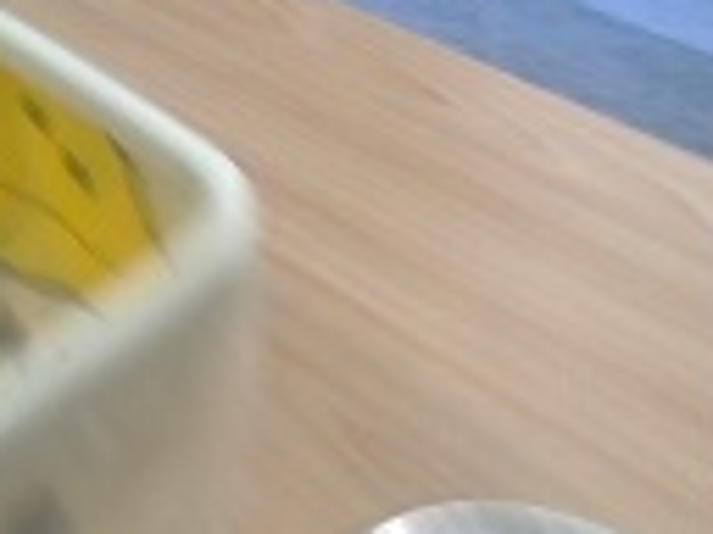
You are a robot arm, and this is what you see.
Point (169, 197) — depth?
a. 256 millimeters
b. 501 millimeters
a.

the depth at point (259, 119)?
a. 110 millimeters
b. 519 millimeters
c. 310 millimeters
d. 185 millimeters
b.

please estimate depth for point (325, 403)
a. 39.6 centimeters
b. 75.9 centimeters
a.

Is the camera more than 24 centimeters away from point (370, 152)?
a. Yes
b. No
a.

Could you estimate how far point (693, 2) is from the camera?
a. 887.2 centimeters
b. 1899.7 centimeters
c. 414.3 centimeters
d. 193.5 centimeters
d.

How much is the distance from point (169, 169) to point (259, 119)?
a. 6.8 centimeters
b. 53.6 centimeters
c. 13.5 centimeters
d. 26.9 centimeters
d.

